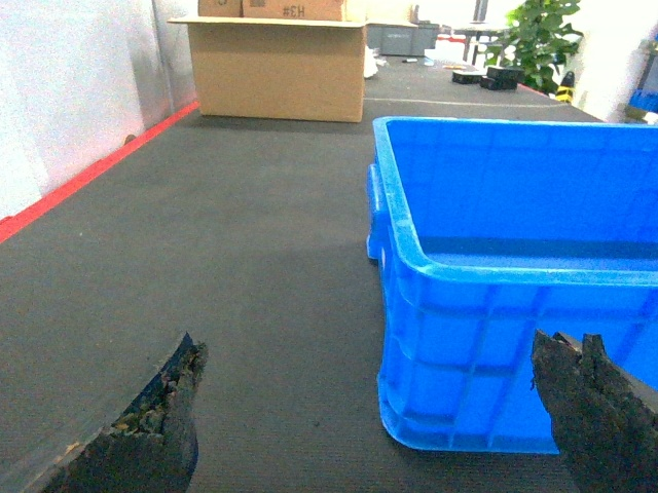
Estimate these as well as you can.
Q1. Out of point (336, 222) and point (567, 273), which is closer in?
A1. point (567, 273)

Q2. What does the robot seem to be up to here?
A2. Possibly reaching toward a container, but it's not clear

Q3. Looking from the camera, how much further away is point (278, 347) than point (297, 415)? Measure in cm.
A3. 6.3 centimeters

Q4. From the camera's point of view, which is nearer: the desk at pixel (238, 257) or point (562, 278)?
A4. point (562, 278)

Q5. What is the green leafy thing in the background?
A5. A plant

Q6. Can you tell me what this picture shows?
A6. A gripper's two dark fingertips reach over a dark grey surface with an open blue plastic bin on the right, and cardboard boxes, a plant and other items in the background.

Q7. I'm trying to figure out how much farther back point (464, 138) is than the box at pixel (494, 339). Any idea? Measure in cm.
A7. 24.7 centimeters

